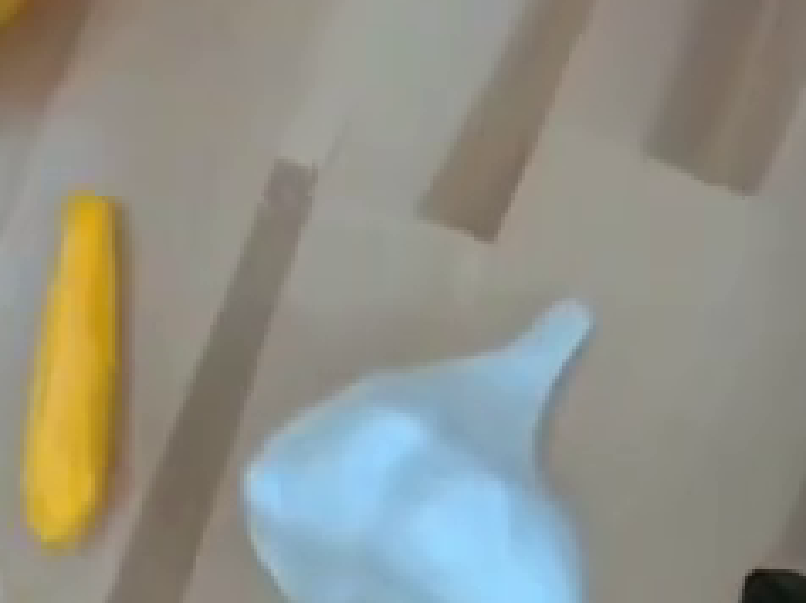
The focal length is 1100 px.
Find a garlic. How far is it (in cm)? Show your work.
Position in the image: (425, 516)
Edges: (242, 482), (550, 490)
Apparent span = √((550 − 242)² + (490 − 482)²) = 308 px
Real span ≈ 4.9 cm
Depth = focal length × real span ÷ apparent span = 1100 × 4.9 ÷ 308 = 17.5 cm
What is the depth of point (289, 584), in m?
0.189
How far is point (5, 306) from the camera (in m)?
0.213
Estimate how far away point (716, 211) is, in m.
0.207
